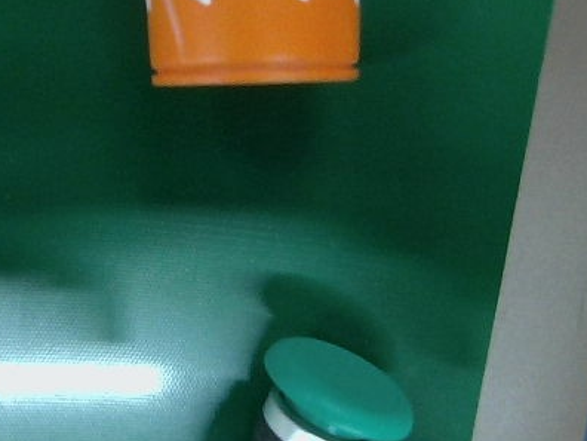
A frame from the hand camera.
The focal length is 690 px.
Question: Work out how far the point at (104,155) is from the camera's viewpoint. Use a full sentence.
Answer: From the viewpoint of this photo, the point at (104,155) is 17.1 cm away.

Question: Is it more than 40 cm from the camera to the point at (230,245)?
Answer: Nope.

Question: From the camera, how far is the point at (451,314)? Use a full sentence.
Answer: The point at (451,314) lies at roughly 18.1 cm from the camera.

Question: Find the distance between the point at (108,260) and the camera. Use a full sentence.
Answer: The estimated depth of the point at (108,260) from the camera is 17.6 cm.

Question: How far from the point at (230,245) is the point at (451,314)? Use a full sentence.
Answer: Measured in 3D, the distance from the point at (451,314) to the point at (230,245) is 6.0 cm.

